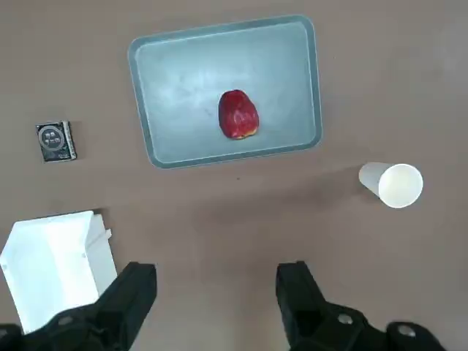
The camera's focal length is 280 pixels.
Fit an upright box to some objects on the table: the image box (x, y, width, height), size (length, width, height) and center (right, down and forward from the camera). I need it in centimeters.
1. white paper cup: [359, 162, 64, 46], [7.7, 7.6, 10.1], [28.9, 0.9, 53.6] cm

